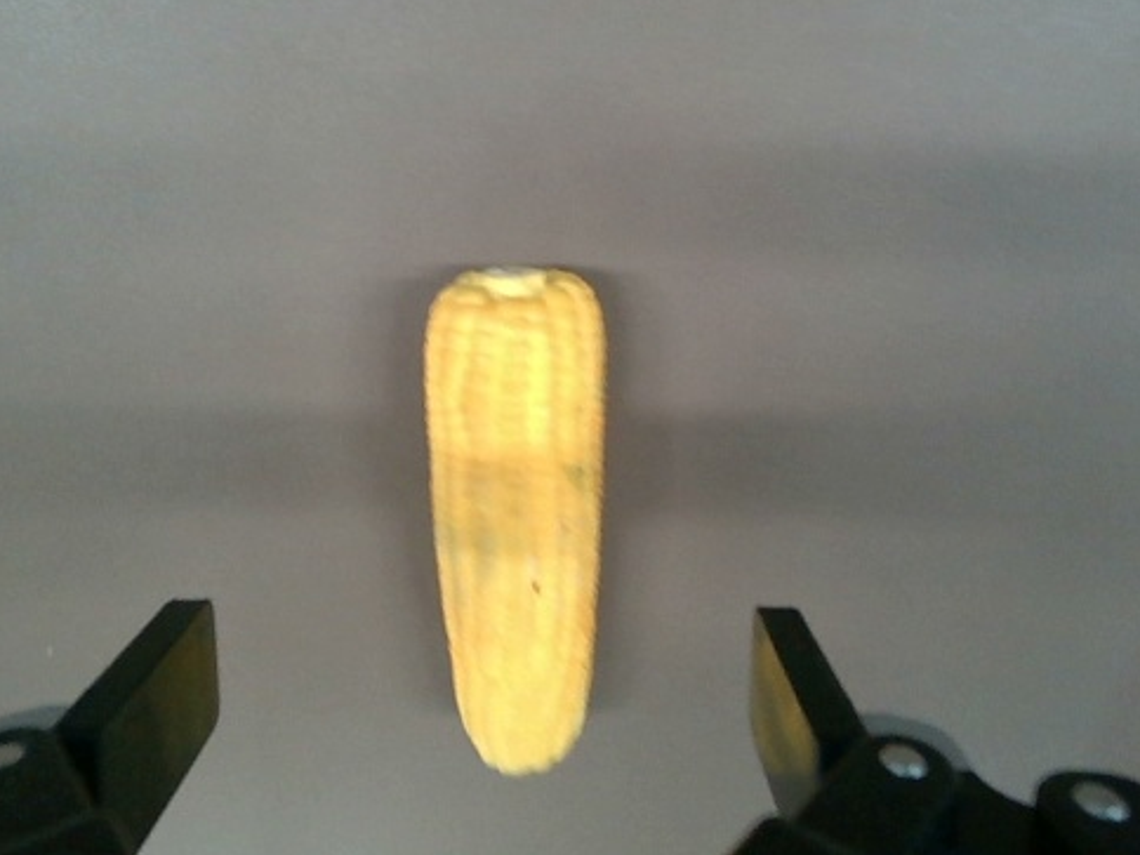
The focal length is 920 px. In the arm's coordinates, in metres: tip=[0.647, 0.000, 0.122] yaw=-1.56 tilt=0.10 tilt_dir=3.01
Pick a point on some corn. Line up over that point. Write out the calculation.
Corn: at (517, 517)
Going straight down, the gripper lands at: (513, 456)
Offset right in the image ≈ 0.000 m
Offset up in the image ≈ -0.018 m
Image right, in the arm's axes = (cos(yaw), sin(yaw)) = (cos(-1.56), sin(-1.56)) = (0.011, -1.000)
Image up, in the arm's axes = (-sin(yaw), cos(yaw)) = (1.000, 0.011)
Move = offset right * image right + offset up * image up = 0.000 * (0.011, -1.000) + (-0.018) * (1.000, 0.011) = (-0.018, 0.000) m
Goal = tip + move = (0.647, 0.000) + (-0.018, 0.000) = (0.629, 0.000) m
Length of the move = sqrt((-0.018)^2 + 0.000^2) = 0.018 m
Lined up before moving (within 0.02 m)? 0.018 < 0.02, so yes
